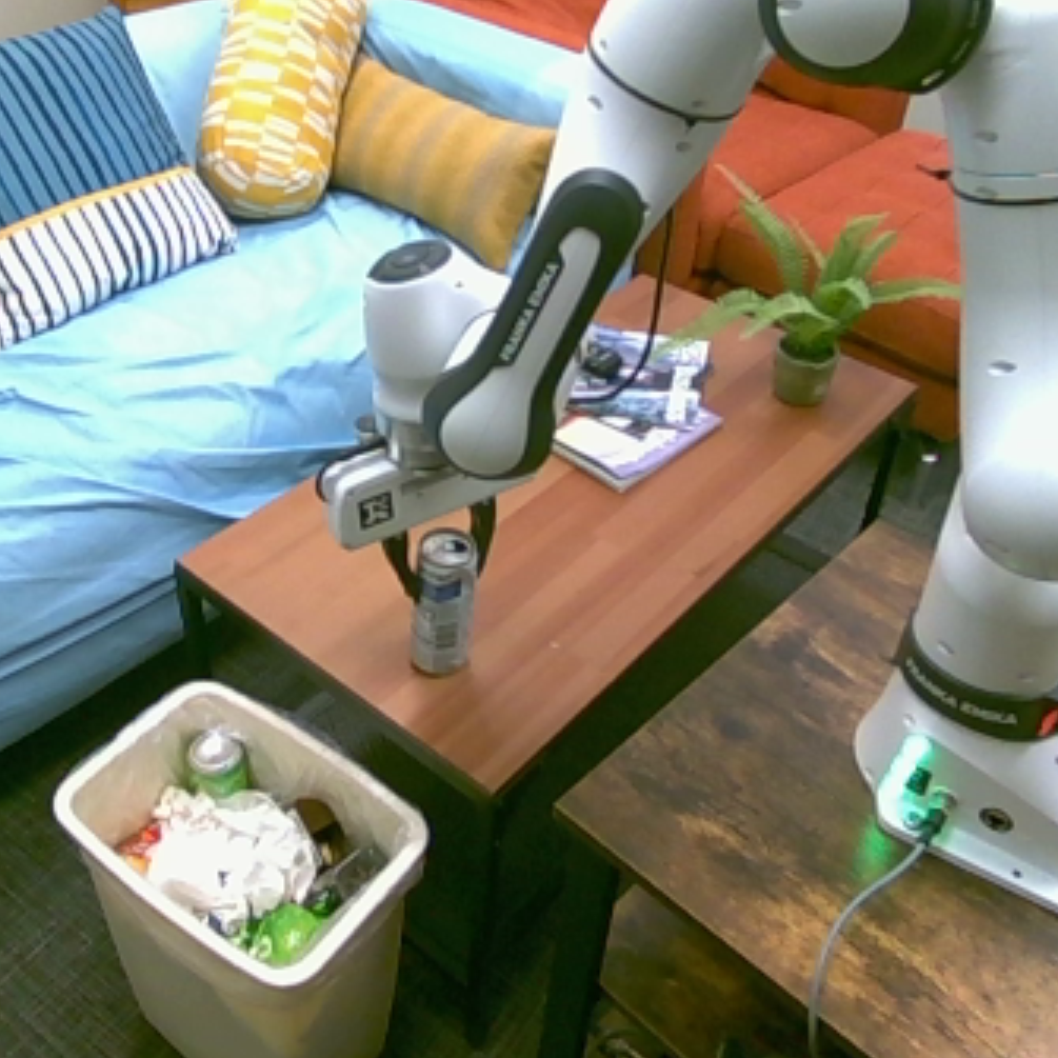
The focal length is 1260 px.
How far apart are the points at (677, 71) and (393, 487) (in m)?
0.442
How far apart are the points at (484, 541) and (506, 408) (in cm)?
30.0
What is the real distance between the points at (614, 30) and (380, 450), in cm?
40.9
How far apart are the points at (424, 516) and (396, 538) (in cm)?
3.3
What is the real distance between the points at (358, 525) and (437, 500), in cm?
7.5
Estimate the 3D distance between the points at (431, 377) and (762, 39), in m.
0.360
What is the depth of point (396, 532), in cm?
109.6
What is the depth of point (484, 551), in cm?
116.6
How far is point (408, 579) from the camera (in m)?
1.141
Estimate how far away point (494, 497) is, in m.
1.137
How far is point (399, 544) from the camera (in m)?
1.114
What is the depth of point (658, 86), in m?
0.783
